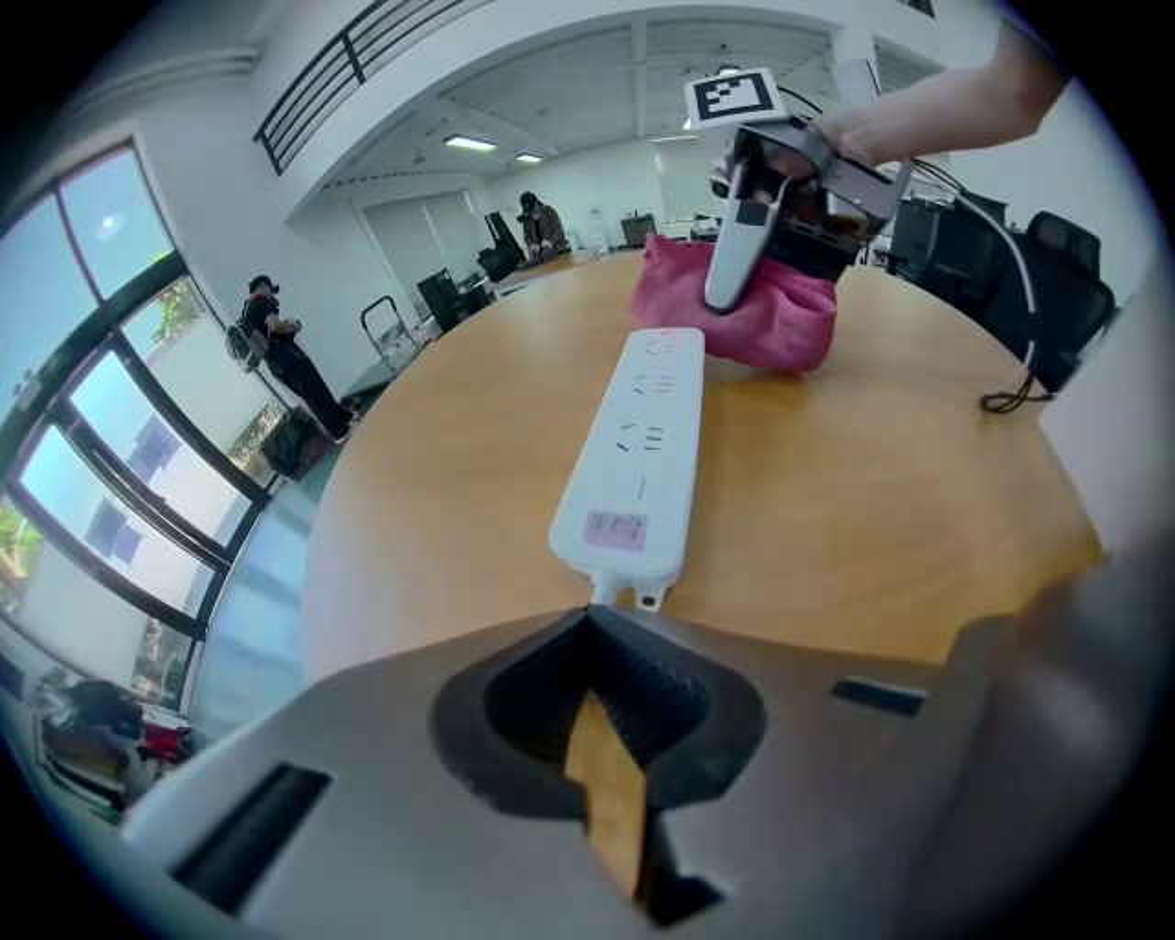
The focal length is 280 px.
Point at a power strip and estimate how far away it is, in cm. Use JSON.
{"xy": [617, 546], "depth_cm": 11.7}
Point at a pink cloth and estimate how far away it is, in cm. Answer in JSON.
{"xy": [784, 318], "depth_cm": 14.4}
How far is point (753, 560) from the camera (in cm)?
11.7
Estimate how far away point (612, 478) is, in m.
0.124
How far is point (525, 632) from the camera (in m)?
0.089
